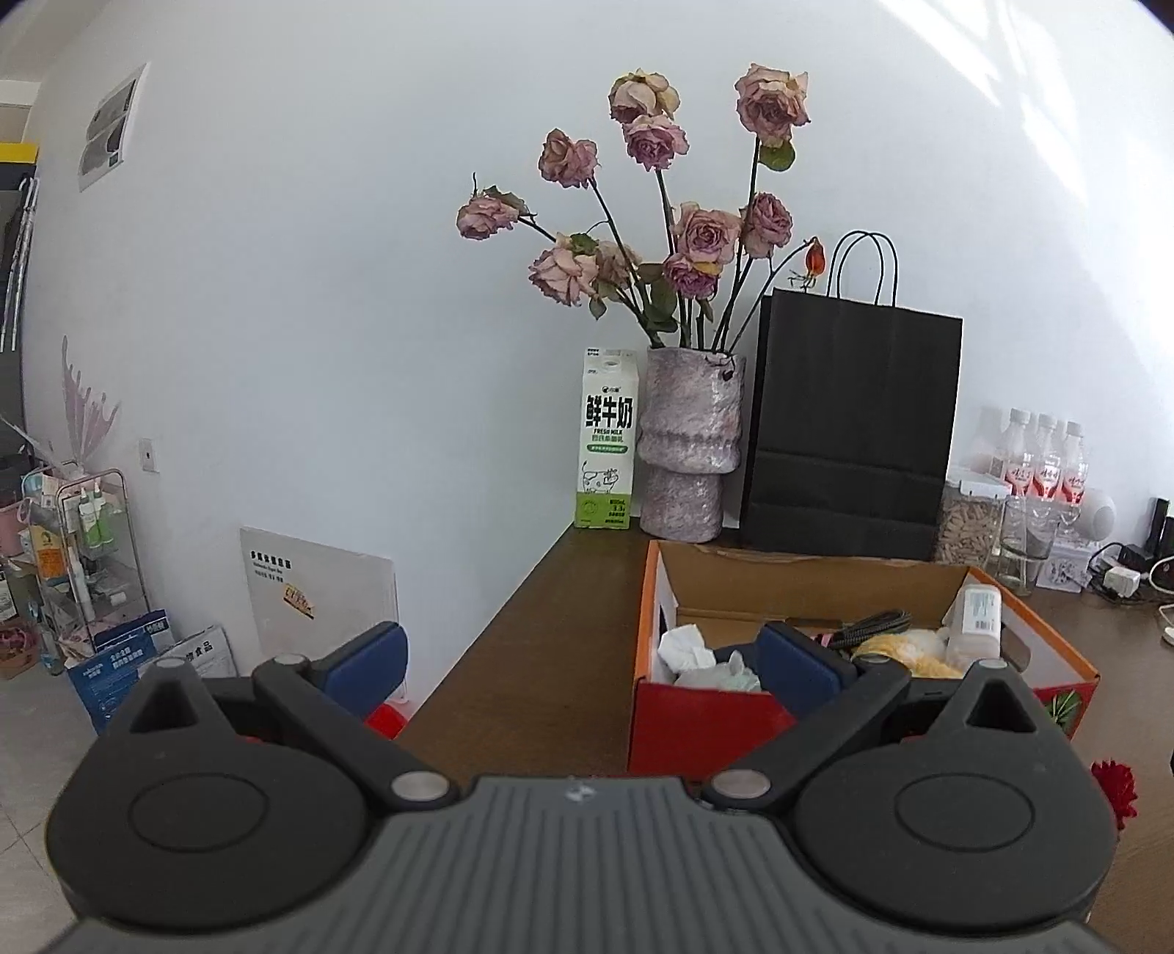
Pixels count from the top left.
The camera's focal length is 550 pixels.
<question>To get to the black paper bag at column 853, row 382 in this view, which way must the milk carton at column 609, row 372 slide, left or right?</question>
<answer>right</answer>
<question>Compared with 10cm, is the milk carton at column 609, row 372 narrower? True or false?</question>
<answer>true</answer>
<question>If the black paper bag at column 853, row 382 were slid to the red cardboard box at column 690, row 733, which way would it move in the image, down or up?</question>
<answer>down</answer>
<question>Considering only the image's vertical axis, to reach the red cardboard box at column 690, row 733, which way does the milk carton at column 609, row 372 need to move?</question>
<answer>down</answer>
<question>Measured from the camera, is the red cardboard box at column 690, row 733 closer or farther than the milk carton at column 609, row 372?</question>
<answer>closer</answer>
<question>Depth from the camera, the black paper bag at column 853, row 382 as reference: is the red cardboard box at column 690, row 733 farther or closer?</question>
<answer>closer</answer>
